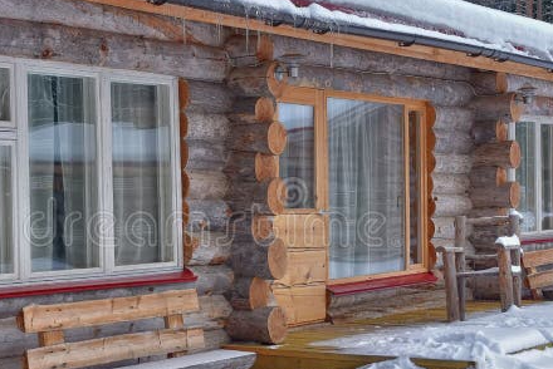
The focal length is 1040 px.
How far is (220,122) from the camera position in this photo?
854 centimetres

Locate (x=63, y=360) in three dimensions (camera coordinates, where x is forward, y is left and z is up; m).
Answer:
(6.74, 1.40, -1.16)

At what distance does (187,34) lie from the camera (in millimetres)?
8130

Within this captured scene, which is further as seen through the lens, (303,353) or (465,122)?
(465,122)

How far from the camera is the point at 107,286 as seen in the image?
7447 millimetres

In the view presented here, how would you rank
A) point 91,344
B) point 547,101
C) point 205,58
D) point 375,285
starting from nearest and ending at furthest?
point 91,344
point 205,58
point 375,285
point 547,101

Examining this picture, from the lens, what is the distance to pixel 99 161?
7.62m

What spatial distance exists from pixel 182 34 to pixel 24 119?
5.24 feet

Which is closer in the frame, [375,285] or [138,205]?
[138,205]

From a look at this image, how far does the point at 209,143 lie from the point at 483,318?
3164 millimetres

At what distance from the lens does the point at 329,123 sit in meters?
10.2

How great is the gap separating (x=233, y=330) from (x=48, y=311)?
2.24 meters

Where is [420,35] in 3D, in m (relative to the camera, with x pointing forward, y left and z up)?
(8.97, -1.22, 1.27)

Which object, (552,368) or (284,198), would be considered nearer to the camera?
(552,368)

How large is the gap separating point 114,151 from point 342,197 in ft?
11.0

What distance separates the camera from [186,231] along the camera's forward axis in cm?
825

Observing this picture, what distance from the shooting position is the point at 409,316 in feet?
33.5

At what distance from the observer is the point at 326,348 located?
8.21 metres

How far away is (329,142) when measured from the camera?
1023cm

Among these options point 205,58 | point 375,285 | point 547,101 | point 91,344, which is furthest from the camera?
point 547,101

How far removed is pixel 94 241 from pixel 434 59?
4.22m

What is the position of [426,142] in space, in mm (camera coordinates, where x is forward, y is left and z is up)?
(11526, -1641, 460)

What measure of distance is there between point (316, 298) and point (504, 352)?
2.46 metres
